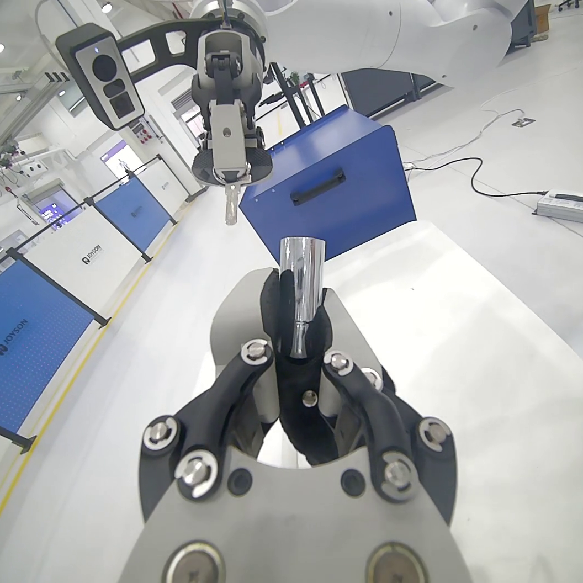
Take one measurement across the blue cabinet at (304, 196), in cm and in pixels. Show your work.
Physical size ≈ 40.1 cm
Edges: (249, 222), (399, 153)
Size in pixels = √((399 − 249)² + (222 − 153)²) = 165 px
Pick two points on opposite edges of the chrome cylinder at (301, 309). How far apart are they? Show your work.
Physical size ≈ 5.0 cm
Edges: (300, 356), (303, 236)
Size in pixels = √((303 − 300)² + (356 − 236)²) = 120 px
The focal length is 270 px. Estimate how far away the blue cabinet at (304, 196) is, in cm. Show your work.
Distance = focal length × physical size ÷ size in pixels = 270 × 40.1 ÷ 165 = 65.6 cm
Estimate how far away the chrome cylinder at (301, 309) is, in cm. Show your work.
Distance = focal length × physical size ÷ size in pixels = 270 × 5.0 ÷ 120 = 11.2 cm
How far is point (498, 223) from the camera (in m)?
1.340
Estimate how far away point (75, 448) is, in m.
1.687
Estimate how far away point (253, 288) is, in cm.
10.6
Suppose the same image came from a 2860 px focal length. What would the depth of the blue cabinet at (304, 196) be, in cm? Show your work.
Distance = focal length × physical size ÷ size in pixels = 2860 × 40.1 ÷ 165 = 695.1 cm
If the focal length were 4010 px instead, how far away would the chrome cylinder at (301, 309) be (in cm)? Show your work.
Distance = focal length × physical size ÷ size in pixels = 4010 × 5.0 ÷ 120 = 167.1 cm
